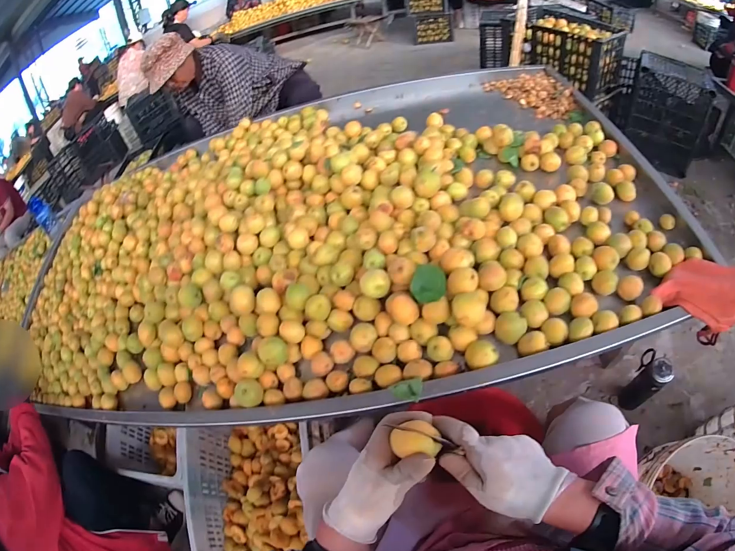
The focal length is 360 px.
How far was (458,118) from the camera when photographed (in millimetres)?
1020

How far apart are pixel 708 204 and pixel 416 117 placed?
133.5 cm

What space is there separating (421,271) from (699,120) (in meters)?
1.435

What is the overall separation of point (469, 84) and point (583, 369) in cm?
99.6

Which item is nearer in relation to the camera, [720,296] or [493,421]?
[720,296]

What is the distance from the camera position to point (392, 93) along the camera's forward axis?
3.753 feet

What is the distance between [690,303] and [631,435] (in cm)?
25.9

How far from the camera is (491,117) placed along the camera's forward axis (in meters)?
0.973

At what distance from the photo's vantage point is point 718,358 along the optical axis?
678 millimetres

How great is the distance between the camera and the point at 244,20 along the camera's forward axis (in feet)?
9.573

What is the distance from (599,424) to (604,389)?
53.3cm

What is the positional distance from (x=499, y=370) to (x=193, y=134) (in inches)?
75.35

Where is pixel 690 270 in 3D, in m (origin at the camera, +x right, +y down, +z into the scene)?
(0.569, 0.000, 0.458)

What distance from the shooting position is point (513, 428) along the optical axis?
2.344 feet

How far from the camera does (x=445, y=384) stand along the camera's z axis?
49.4cm

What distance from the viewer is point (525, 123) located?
3.011 feet

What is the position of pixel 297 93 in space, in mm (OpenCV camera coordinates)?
(-336, -737, 1372)

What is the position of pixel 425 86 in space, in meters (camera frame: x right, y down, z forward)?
(0.169, -0.655, 1.128)

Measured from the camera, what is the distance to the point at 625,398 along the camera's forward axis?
712 millimetres
